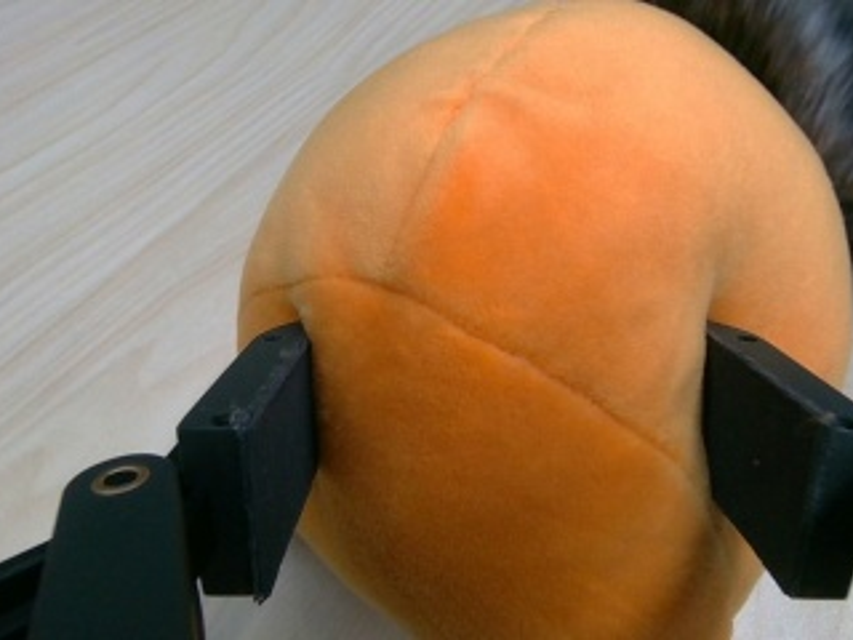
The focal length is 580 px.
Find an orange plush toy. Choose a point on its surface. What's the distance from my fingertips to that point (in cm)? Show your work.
Where the fingertips would meet: at (503, 353), depth: about 11.2 cm
Orange plush toy: at (555, 198), depth: about 7.9 cm
Forward = object depth - fingertip depth = 7.9 - 11.2 = -3.3 cm
Right of the fingertips: about 0.4 cm
Down from the fingertips: about -2.3 cm
Total distance = sqrt(forward^2 + right^2 + down^2) = sqrt((-3.3)^2 + 0.4^2 + (-2.3)^2) = 4.0 cm
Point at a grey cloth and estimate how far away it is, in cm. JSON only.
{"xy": [814, 54], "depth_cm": 14.0}
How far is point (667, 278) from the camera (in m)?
0.081
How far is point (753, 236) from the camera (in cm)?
9.0
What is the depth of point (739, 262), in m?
0.090
